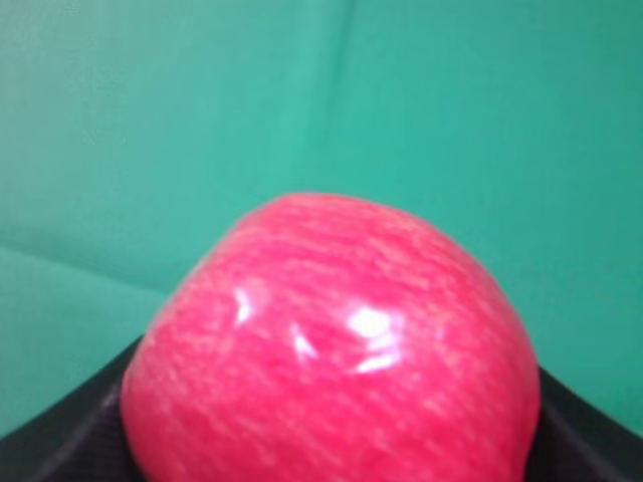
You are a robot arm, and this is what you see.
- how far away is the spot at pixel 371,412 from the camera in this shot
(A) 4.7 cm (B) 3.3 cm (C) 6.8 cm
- (C) 6.8 cm
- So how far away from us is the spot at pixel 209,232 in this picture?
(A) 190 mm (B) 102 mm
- (A) 190 mm
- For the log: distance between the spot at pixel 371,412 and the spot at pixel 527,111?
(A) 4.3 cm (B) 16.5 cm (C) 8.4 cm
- (B) 16.5 cm
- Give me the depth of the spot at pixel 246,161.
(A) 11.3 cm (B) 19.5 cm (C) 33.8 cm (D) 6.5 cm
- (B) 19.5 cm
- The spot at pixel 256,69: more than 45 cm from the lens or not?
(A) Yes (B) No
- (B) No
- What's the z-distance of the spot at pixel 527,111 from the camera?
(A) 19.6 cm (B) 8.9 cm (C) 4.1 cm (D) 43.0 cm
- (A) 19.6 cm
